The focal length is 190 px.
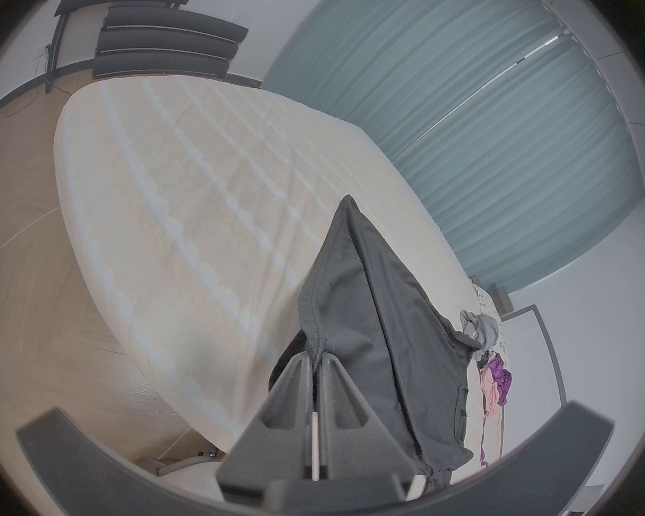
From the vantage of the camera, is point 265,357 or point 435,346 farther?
point 435,346

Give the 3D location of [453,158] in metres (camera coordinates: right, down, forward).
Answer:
(1.050, -0.792, 1.202)

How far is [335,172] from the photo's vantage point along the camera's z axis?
431mm

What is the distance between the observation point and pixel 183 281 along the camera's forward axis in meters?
0.135

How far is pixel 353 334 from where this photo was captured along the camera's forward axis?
0.711 ft

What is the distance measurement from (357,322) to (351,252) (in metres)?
0.114

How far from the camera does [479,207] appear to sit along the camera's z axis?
4.126ft

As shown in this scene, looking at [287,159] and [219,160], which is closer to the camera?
[219,160]

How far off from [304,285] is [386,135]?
167.2 cm

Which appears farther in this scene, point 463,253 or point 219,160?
point 463,253

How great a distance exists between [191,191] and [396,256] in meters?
0.389

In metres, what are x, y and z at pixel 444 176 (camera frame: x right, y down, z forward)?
(1.006, -0.674, 1.301)

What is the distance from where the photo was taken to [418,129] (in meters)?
1.228

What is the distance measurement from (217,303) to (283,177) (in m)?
0.223

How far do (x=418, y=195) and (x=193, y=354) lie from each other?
177.1cm

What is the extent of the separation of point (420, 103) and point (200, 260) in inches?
70.82

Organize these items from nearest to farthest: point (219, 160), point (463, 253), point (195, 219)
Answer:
point (195, 219) → point (219, 160) → point (463, 253)

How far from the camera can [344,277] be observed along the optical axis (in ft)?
0.848

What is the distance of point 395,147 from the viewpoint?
1381 mm

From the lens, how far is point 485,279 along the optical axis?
148.9cm

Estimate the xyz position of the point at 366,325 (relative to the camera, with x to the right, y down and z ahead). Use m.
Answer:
(0.060, 0.092, 0.242)

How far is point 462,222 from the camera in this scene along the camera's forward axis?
54.74 inches

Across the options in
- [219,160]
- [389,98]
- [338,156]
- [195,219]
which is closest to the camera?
[195,219]
